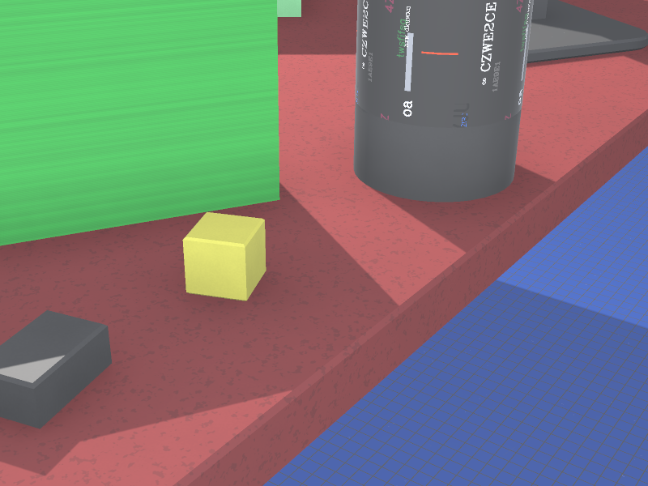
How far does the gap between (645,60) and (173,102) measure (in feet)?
1.408

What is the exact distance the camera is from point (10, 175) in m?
0.415

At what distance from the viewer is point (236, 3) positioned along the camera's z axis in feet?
1.386

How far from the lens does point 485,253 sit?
439 millimetres

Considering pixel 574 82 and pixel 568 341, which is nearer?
pixel 574 82

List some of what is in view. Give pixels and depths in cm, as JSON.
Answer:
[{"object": "block", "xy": [49, 366], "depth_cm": 30.9}]

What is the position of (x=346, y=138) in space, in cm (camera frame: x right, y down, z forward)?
(1.3, -6.2, 55.4)

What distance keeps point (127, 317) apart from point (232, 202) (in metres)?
0.111

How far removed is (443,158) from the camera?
0.463 m

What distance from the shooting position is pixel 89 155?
425mm

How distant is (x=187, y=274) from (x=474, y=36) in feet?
0.576

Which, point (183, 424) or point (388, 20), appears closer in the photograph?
point (183, 424)

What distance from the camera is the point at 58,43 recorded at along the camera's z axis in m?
0.399

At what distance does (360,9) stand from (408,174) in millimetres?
86

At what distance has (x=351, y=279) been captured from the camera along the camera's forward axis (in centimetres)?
40.2

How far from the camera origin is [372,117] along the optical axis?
0.474 metres

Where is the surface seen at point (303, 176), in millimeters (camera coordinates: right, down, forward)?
(-11, -36, 503)

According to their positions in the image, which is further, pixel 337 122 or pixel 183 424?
pixel 337 122
